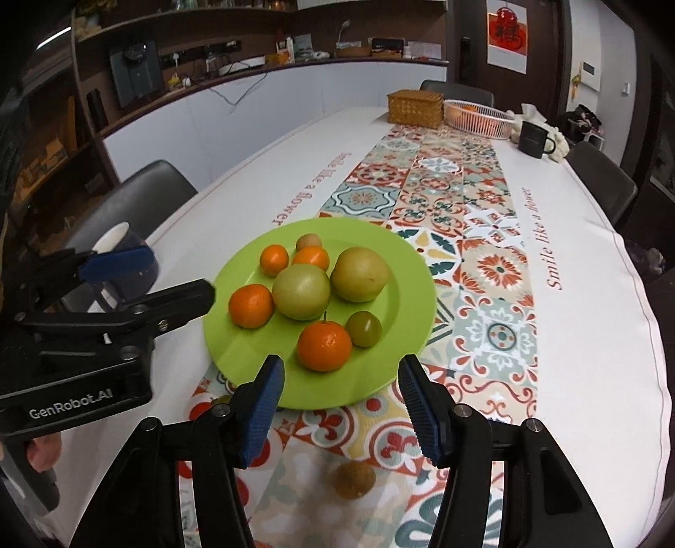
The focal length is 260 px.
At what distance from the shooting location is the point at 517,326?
8.40 inches

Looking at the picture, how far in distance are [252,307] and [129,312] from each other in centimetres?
13.4

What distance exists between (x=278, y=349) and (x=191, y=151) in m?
1.041

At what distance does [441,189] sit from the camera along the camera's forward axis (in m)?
0.380

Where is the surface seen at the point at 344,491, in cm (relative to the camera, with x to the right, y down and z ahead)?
(0.2, 12.6, 12.8)

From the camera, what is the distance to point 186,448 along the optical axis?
61 mm

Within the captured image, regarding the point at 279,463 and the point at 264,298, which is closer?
the point at 279,463

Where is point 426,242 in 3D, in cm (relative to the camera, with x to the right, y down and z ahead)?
(10.2, -5.8, 29.7)

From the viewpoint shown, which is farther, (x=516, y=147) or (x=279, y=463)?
(x=516, y=147)

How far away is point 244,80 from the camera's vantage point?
0.887m

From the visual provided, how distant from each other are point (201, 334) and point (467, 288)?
278 millimetres

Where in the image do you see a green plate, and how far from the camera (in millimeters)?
(400, 295), 233 millimeters

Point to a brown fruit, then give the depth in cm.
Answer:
(353, 479), 13.0 cm

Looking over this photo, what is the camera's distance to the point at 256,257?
0.279 metres

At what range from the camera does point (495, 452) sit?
0.063 meters

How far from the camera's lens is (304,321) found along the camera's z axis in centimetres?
23.3

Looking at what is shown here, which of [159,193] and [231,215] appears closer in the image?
[231,215]

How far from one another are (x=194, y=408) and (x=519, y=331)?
31.1 centimetres

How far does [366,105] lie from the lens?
149.9 cm
